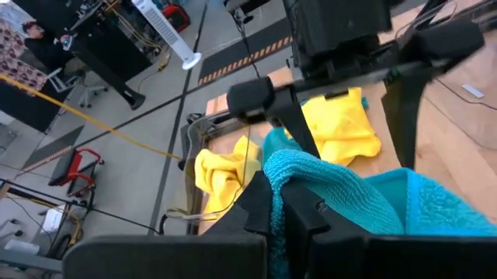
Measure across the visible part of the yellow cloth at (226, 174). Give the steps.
True size ≈ 14.3 cm
Edges: (196, 184), (260, 164)
Size in the image = √((260 − 196)² + (184 − 164)²) = 67 px
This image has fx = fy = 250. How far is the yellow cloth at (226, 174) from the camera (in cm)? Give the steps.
Depth = focal length × true size ÷ size in the image = 250 × 14.3 ÷ 67 = 53.4 cm
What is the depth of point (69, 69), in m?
4.47
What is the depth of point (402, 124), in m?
0.19
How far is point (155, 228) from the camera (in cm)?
195.3
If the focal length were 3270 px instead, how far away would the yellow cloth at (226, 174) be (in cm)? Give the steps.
Depth = focal length × true size ÷ size in the image = 3270 × 14.3 ÷ 67 = 697.9 cm
